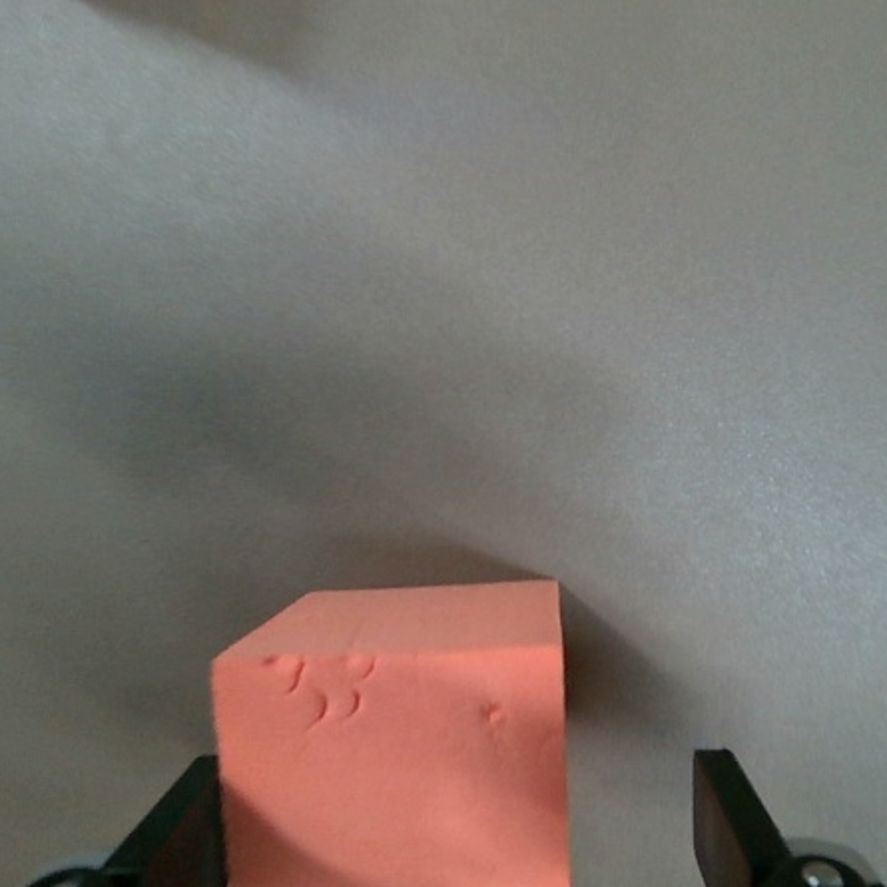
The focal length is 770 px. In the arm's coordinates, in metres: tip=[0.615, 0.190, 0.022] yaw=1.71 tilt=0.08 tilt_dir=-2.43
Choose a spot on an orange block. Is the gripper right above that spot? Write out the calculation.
Orange block: at (399, 776)
Where the gripper would land: (468, 762)
Gap right in the picture: about -0.008 m
Gap up in the picture: about 0.012 m
Picture right, in the arm's axes = (cos(yaw), sin(yaw)) = (cos(1.71), sin(1.71)) = (-0.139, 0.990)
Picture up, in the arm's axes = (-sin(yaw), cos(yaw)) = (-0.990, -0.139)
Move = gap right * picture right + gap up * picture up = -0.008 * (-0.139, 0.990) + 0.012 * (-0.990, -0.139) = (-0.011, -0.010) m
Goal = tip + move = (0.615, 0.190) + (-0.011, -0.010) = (0.604, 0.180) m
Distance to move = sqrt((-0.011)^2 + (-0.010)^2) = 0.015 m
Lined up (within 0.02 m)? 0.015 < 0.02, so yes
